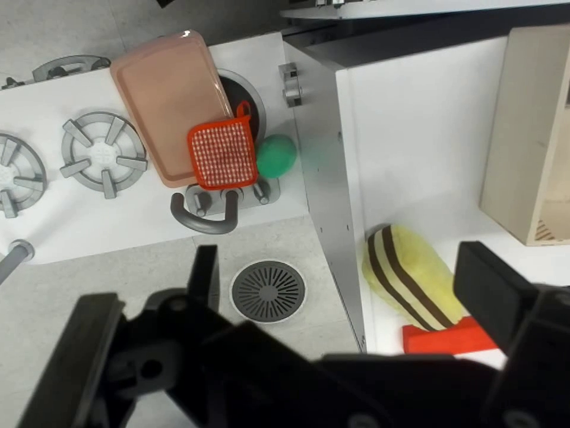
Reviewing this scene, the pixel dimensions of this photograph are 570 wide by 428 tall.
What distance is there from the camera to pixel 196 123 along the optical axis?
2.202 ft

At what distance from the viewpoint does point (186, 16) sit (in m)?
1.019

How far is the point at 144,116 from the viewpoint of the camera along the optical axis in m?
0.662

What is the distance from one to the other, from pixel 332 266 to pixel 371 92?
0.923 feet

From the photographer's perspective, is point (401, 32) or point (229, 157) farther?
point (229, 157)

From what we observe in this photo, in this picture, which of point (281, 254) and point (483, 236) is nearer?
point (483, 236)

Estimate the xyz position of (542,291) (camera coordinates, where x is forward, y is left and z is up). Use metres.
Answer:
(0.116, -0.066, -0.020)

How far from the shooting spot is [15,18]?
0.999 m

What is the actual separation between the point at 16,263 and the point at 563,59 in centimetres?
79.1

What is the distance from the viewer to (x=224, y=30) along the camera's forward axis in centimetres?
103.5

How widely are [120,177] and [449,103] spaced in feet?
1.793

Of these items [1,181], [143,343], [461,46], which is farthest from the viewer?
[1,181]

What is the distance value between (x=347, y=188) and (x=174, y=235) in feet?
1.612

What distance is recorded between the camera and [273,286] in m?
1.307

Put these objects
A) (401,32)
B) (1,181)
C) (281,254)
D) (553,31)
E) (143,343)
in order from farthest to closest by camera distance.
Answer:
1. (281,254)
2. (1,181)
3. (401,32)
4. (553,31)
5. (143,343)

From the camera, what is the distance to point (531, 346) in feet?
0.292

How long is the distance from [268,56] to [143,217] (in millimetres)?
339

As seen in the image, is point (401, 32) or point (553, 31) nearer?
point (553, 31)

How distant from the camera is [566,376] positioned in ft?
0.263

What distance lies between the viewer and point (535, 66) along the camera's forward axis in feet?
0.883

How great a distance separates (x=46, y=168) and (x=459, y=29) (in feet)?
2.054

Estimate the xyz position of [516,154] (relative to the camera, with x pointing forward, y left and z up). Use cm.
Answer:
(29.6, -15.1, 3.9)

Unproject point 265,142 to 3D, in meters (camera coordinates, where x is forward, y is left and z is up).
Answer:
(0.654, 0.030, 0.107)
